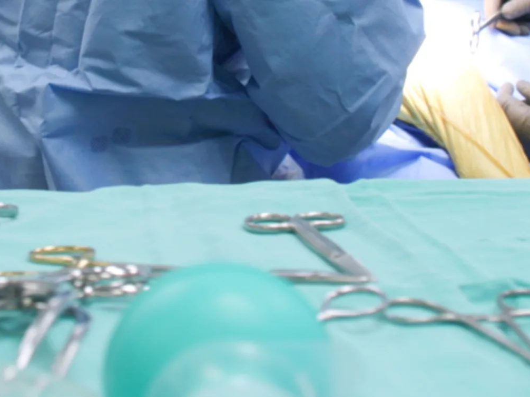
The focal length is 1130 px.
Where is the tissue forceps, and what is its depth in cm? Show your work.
Position in the image: (89, 252)
Edges: (28, 255), (371, 280)
Size in pixels = √((371 − 28)² + (280 − 255)²) = 344 px
Physical size ≈ 19.3 cm
Distance from the camera = focal length × physical size / size in pixels = 1130 × 19.3 / 344 = 63.4 cm
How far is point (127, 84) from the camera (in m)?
1.004
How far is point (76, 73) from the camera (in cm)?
101.9
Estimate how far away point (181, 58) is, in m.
0.997
